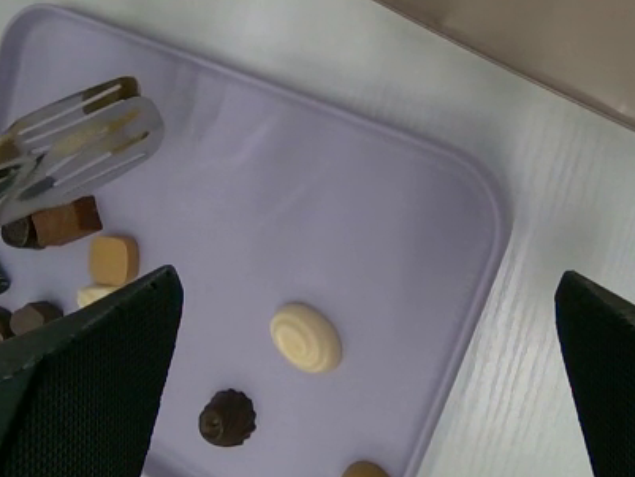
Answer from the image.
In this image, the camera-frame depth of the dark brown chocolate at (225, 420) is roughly 308 mm.
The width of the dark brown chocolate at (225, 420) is 28 mm.
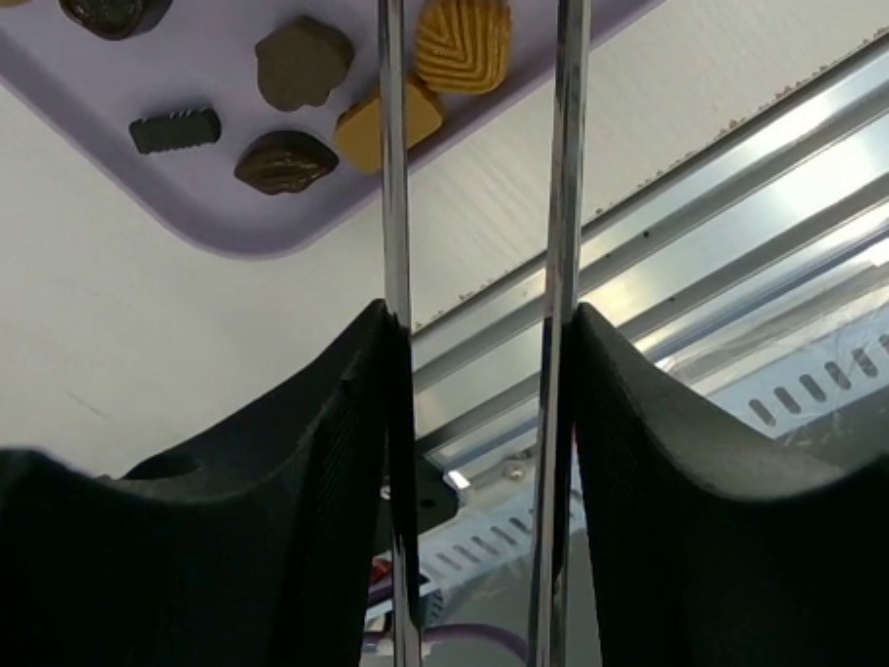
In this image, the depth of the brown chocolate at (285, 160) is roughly 240 mm.
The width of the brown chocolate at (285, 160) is 24 mm.
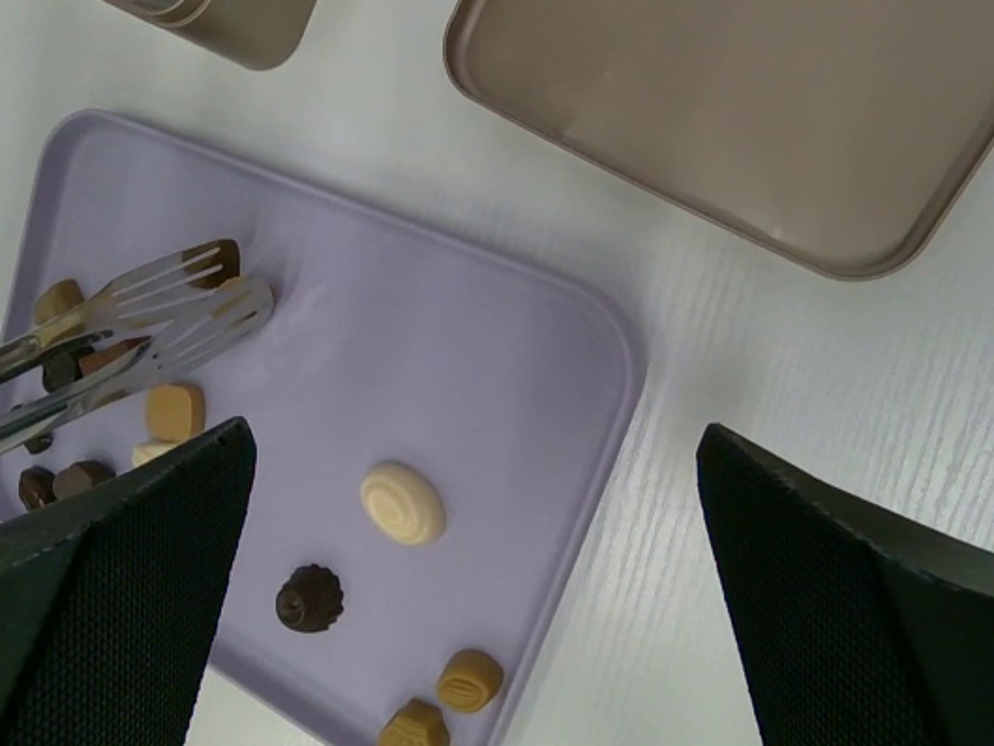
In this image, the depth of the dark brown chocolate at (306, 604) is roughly 308 mm.
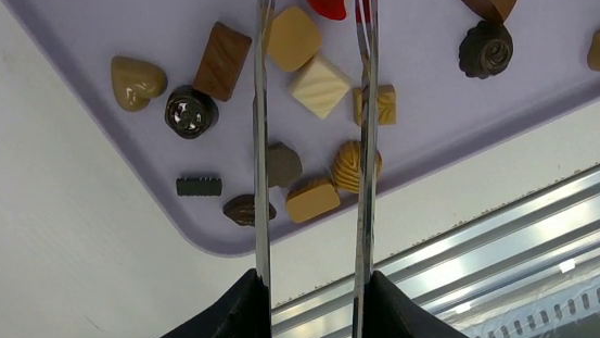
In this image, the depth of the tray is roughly 214 mm.
